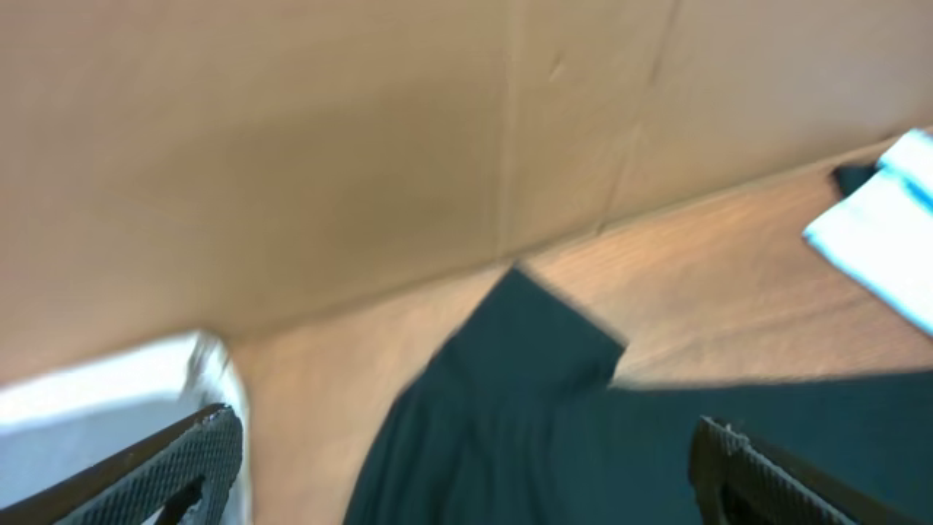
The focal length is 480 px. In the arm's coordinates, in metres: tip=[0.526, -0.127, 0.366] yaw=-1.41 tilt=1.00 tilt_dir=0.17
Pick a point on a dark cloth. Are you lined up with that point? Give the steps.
Dark cloth: at (516, 445)
Spot straight below the gripper: (473, 522)
Offset right in the image ≈ 0.042 m
Offset up in the image ≈ 0.064 m
Image right, in the arm's axes = (cos(yaw), sin(yaw)) = (cos(-1.41), sin(-1.41)) = (0.160, -0.987)
Image up, in the arm's axes = (-sin(yaw), cos(yaw)) = (0.987, 0.160)
Move = offset right * image right + offset up * image up = 0.042 * (0.160, -0.987) + 0.064 * (0.987, 0.160) = (0.070, -0.031) m
New position = tip + move = (0.526, -0.127) + (0.070, -0.031) = (0.596, -0.158) m
Length of the move = sqrt(0.070^2 + (-0.031)^2) = 0.077 m
Lined up (within 0.02 m)? 0.077 >= 0.02, so no
